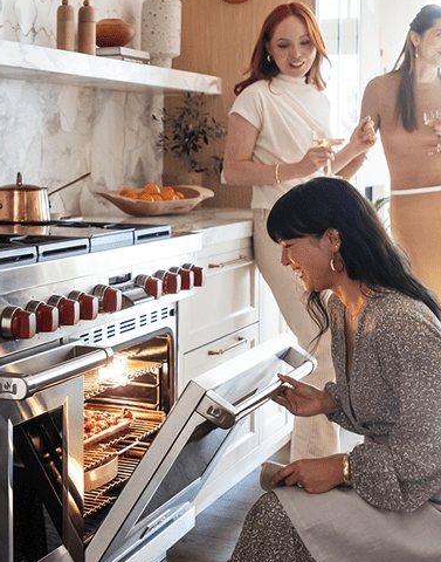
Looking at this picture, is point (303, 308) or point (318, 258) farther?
point (303, 308)

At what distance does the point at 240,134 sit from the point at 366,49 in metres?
3.93

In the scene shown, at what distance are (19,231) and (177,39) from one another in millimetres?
1581

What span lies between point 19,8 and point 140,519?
1758 mm

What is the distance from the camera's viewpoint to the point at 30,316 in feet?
5.81

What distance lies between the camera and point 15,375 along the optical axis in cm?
174

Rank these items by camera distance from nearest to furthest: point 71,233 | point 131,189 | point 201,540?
point 71,233 → point 201,540 → point 131,189

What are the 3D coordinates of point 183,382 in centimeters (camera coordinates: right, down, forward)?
(-11, 30, 268)

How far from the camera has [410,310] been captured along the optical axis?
1.83m

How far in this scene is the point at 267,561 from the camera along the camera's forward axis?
1860mm

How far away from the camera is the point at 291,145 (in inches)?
126

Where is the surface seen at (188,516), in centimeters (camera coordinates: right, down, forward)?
(-10, 72, 273)

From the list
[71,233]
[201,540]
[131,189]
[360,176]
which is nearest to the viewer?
[71,233]

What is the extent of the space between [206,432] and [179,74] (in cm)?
185

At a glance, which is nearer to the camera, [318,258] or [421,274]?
[318,258]

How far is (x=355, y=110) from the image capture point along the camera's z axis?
4.28 m

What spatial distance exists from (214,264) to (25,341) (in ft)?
3.80

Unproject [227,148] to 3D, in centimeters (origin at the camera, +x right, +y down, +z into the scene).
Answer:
(3, -49, 324)

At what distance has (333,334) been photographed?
6.76 feet

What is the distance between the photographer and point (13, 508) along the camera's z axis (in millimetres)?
1828

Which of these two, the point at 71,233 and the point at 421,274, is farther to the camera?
the point at 421,274

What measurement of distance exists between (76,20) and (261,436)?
1.74m

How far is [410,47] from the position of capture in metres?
3.52
